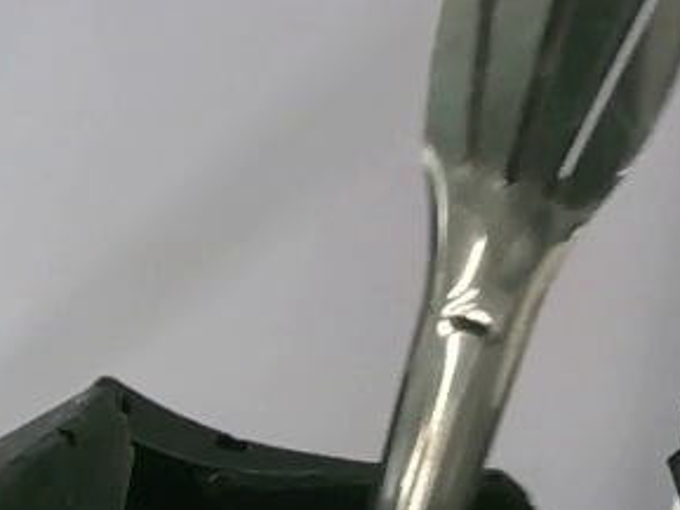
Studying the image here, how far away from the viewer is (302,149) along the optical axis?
721 millimetres

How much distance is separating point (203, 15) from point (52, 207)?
16.6 centimetres

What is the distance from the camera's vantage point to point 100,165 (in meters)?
0.706

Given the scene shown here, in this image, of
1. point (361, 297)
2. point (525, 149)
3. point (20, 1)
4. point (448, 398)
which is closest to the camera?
point (525, 149)

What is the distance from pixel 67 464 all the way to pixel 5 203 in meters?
0.613

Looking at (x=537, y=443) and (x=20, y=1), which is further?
(x=537, y=443)

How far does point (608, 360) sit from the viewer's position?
0.777 meters

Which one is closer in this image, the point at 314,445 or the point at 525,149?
the point at 525,149

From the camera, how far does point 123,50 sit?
2.285 feet

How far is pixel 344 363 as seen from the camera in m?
0.749

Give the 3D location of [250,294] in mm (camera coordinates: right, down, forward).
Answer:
(-62, 29, 732)

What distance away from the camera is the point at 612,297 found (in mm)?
769

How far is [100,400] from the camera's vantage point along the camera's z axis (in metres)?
0.137

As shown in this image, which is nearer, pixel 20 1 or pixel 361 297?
pixel 20 1

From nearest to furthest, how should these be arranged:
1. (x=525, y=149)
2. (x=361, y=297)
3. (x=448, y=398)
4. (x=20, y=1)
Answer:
(x=525, y=149)
(x=448, y=398)
(x=20, y=1)
(x=361, y=297)

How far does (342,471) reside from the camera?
0.271 metres

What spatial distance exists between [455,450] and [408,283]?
0.518m

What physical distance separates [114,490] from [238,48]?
0.591 m

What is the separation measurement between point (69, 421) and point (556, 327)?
2.210ft

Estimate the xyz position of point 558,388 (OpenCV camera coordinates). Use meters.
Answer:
(0.171, 0.104, 0.777)

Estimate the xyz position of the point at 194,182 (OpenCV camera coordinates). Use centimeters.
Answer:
(-10.0, -5.0, 71.5)

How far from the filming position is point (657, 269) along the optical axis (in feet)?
2.522

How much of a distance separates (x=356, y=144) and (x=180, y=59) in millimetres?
133
